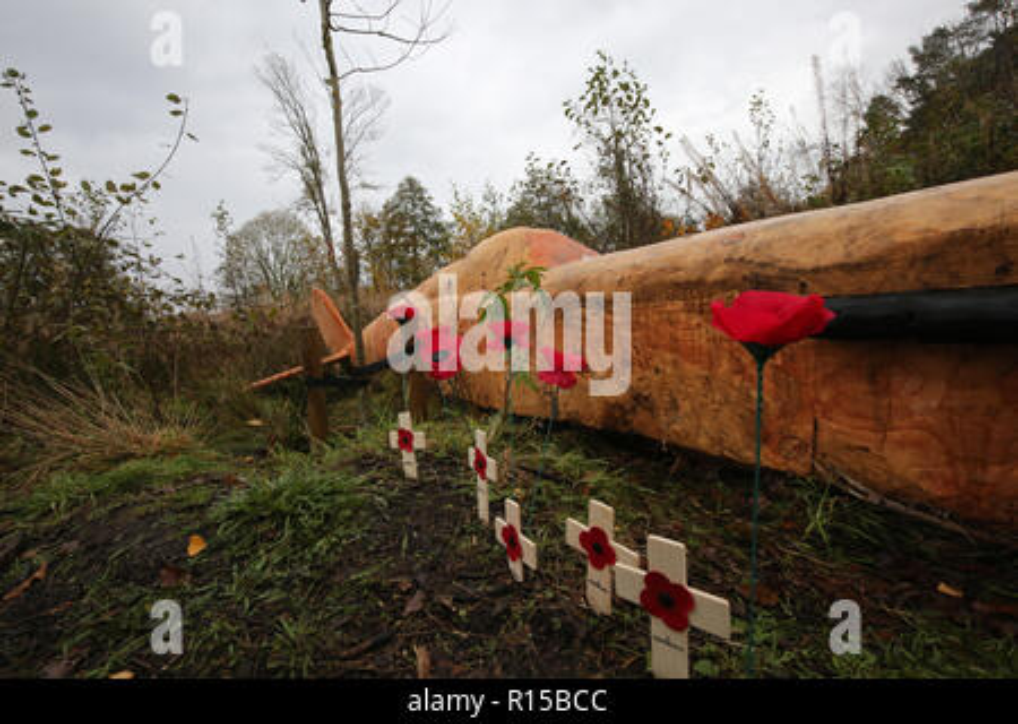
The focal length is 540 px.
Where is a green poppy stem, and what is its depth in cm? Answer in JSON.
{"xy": [754, 523], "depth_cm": 32.6}
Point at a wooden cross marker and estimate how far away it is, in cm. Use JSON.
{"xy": [670, 605], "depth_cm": 34.0}
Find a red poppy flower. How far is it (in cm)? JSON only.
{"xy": [772, 317], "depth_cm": 31.1}
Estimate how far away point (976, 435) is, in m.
0.455
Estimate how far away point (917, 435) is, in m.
0.485
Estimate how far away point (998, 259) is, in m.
0.431
